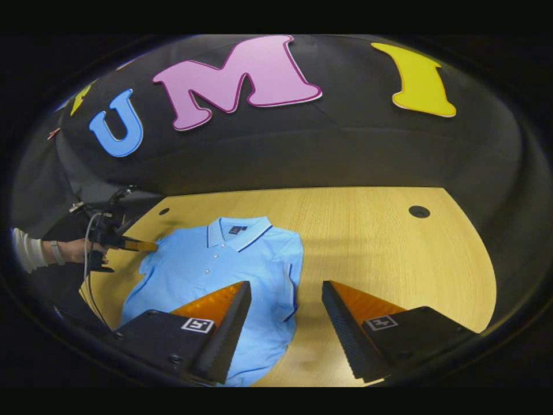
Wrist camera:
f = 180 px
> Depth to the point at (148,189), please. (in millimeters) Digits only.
624
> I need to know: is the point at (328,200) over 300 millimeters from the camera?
yep
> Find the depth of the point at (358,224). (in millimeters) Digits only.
369
